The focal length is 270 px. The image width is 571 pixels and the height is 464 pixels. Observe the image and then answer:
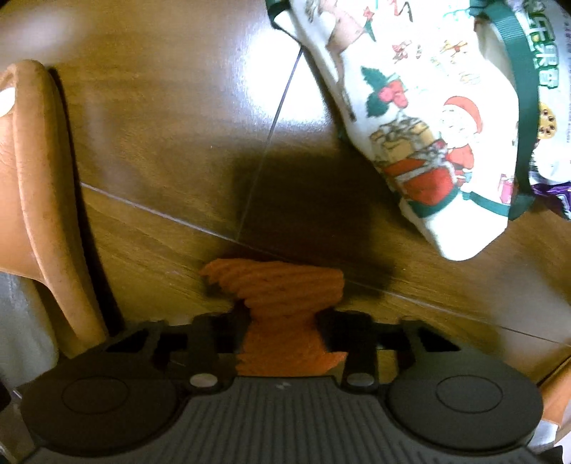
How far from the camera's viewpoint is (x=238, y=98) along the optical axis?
0.110 meters

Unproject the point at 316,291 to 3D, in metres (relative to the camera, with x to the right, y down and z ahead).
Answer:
(0.016, 0.026, 0.129)

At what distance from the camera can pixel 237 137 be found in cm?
11.8

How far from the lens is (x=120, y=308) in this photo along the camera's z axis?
0.573 feet

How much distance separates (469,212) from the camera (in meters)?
0.098

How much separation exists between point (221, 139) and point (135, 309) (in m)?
0.140

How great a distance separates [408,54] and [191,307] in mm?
185

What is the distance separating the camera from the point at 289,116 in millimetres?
112

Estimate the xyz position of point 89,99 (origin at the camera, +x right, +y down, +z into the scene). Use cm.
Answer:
(-11.4, -8.2, 11.1)

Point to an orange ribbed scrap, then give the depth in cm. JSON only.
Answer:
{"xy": [286, 289], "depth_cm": 12.8}

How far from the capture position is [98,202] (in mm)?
138

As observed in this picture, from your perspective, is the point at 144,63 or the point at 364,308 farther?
the point at 364,308

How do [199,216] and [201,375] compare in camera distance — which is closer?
[201,375]

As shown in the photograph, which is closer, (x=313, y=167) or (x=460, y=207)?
(x=460, y=207)

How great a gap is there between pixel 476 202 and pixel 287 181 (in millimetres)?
91

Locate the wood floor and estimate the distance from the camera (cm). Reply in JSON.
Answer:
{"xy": [161, 161], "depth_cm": 12.6}

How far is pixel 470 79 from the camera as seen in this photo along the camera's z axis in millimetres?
82

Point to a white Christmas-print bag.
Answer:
(410, 125)

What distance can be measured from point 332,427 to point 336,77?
112mm

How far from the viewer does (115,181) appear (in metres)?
0.132
